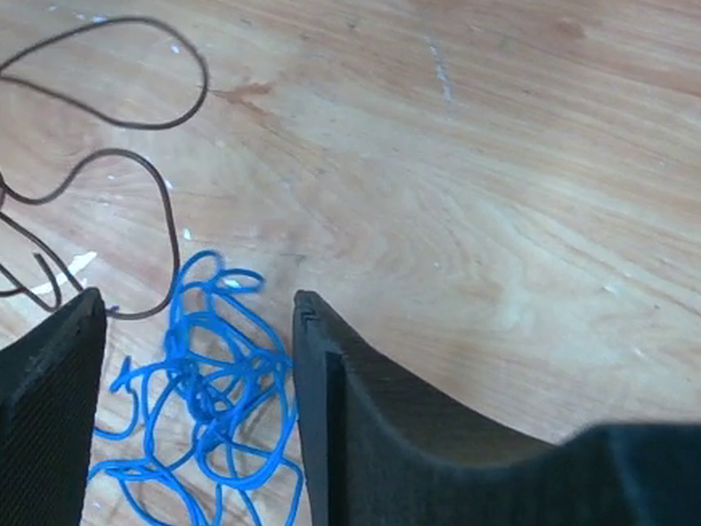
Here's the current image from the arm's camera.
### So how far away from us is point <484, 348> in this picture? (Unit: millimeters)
Its depth is about 229 mm.

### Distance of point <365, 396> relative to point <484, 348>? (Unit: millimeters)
~145 mm

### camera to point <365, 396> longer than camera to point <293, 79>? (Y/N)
N

